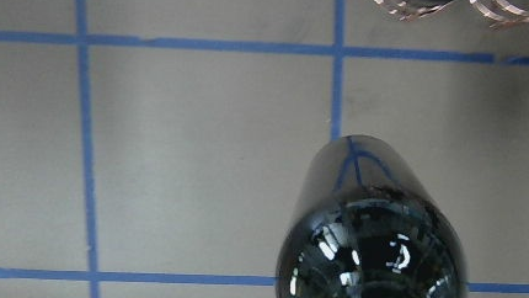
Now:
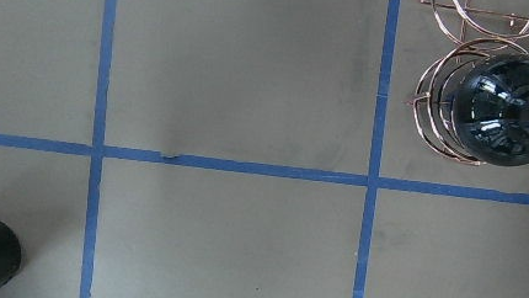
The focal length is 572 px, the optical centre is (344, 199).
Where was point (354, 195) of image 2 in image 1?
[323, 64]
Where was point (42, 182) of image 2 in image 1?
[37, 73]
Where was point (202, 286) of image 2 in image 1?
[191, 159]
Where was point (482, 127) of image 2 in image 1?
out of view
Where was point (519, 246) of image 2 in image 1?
[480, 103]
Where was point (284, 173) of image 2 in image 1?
[256, 47]
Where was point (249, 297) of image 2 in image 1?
[234, 166]
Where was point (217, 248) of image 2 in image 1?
[201, 123]
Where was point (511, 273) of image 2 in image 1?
[474, 129]
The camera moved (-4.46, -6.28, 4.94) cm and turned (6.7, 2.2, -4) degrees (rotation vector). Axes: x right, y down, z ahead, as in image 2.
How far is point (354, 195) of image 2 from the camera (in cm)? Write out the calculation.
Match in image 1: (323, 64)
Lens distortion: small
Without the rotation = (323, 64) rotated by (-6.7, -2.2, 4) degrees = (309, 131)
Shift in y = 131 - 195 = -64 px
Pixels from centre = 131 - 199 = -68 px
Depth = (focal length · move down - pixels from centre · move ahead) / shift = (572 · (-6.28) - (-68) · 4.94) / (-64) = (-3592.16 - (-335.92)) / (-64) = -3256.24 / (-64) = 50.9 cm
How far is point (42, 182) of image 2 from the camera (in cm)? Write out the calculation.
Match in image 1: (37, 73)
Lens distortion: small
Without the rotation = (37, 73) rotated by (-6.7, -2.2, 4) degrees = (22, 118)
Shift in y = 118 - 182 = -64 px
Pixels from centre = 118 - 199 = -81 px
Depth = (focal length · move down - pixels from centre · move ahead) / shift = (572 · (-6.28) - (-81) · 4.94) / (-64) = (-3592.16 - (-400.14)) / (-64) = -3192.02 / (-64) = 49.9 cm
